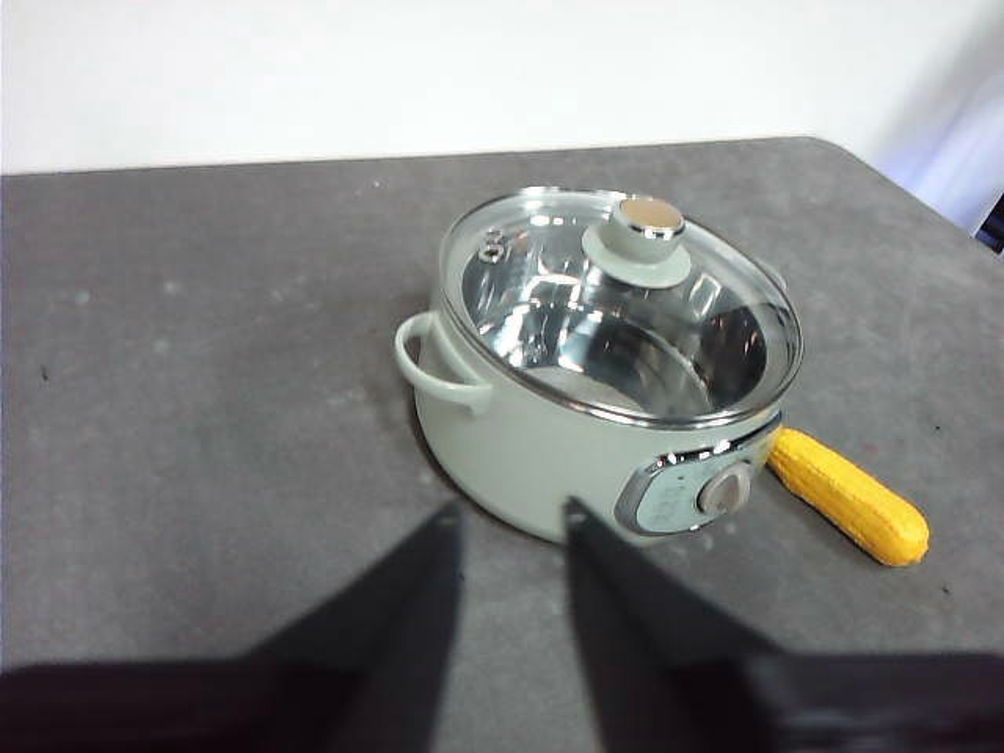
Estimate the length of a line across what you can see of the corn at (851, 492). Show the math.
Physical size ≈ 4.3 cm
Edges: (830, 520), (867, 473)
Size in the image = √((867 − 830)² + (520 − 473)²) = 60 px
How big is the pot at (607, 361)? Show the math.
Physical size ≈ 22.2 cm
Edges: (436, 285), (767, 453)
Size in the image = √((767 − 436)² + (453 − 285)²) = 371 px
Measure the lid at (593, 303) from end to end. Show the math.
Physical size ≈ 23.6 cm
Edges: (444, 283), (799, 331)
Size in the image = √((799 − 444)² + (331 − 283)²) = 358 px
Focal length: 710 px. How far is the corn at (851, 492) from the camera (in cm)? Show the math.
Distance = focal length × physical size / size in the image = 710 × 4.3 / 60 = 50.9 cm
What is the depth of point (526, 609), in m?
0.436
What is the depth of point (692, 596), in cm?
9.1
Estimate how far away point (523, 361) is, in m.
0.577
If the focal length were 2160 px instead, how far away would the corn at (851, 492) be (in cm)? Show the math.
Distance = focal length × physical size / size in the image = 2160 × 4.3 / 60 = 154.8 cm
